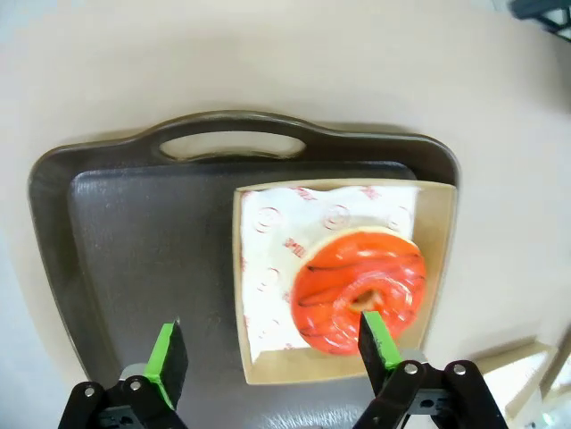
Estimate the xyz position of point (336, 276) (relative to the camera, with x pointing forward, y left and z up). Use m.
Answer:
(0.188, -0.034, -0.033)

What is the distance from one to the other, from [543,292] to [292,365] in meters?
0.291

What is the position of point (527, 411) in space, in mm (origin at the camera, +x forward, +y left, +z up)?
(364, -426, -327)

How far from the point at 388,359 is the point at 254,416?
242 millimetres

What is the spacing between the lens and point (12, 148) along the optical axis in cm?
18.6

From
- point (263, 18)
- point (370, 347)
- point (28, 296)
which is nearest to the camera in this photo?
point (370, 347)

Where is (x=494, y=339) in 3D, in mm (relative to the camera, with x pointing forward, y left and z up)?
(282, -235, -129)

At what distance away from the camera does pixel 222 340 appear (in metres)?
0.247

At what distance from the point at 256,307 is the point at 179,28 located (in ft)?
0.631

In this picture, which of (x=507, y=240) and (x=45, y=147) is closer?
(x=45, y=147)

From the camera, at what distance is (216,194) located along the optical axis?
208 millimetres

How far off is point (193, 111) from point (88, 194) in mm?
95

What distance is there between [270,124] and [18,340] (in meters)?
0.331

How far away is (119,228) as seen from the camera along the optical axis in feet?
0.689

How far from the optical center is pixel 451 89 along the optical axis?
19.7 centimetres

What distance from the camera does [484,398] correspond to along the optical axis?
71mm

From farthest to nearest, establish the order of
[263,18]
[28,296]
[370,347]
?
[28,296] > [263,18] > [370,347]

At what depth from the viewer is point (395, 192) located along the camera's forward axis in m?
0.201

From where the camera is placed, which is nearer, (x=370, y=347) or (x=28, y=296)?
(x=370, y=347)

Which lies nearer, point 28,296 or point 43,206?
point 43,206

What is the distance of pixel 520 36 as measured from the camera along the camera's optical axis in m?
0.181

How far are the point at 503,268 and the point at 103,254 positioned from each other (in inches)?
13.53

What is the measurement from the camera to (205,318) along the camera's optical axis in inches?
9.41
